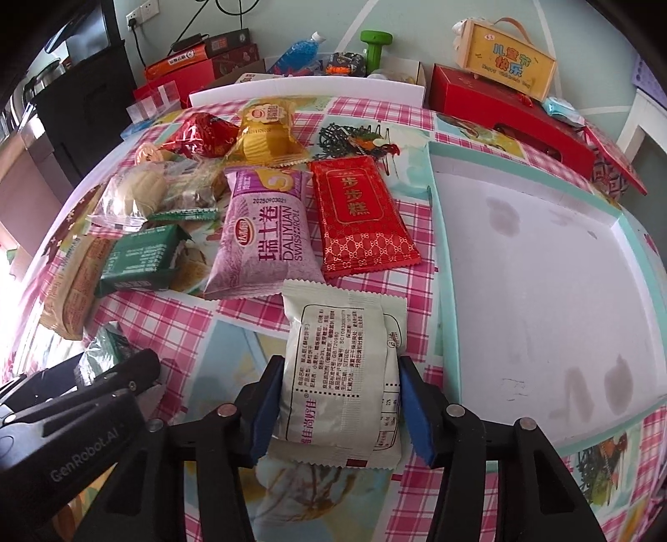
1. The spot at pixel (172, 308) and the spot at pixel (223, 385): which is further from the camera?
the spot at pixel (172, 308)
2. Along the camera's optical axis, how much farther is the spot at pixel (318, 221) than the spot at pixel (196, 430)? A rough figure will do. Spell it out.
four inches
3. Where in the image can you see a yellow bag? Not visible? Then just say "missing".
(265, 138)
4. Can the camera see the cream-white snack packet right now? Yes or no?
yes
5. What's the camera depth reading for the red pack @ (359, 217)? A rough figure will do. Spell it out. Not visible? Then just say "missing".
six inches
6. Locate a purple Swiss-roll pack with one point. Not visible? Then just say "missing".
(267, 234)
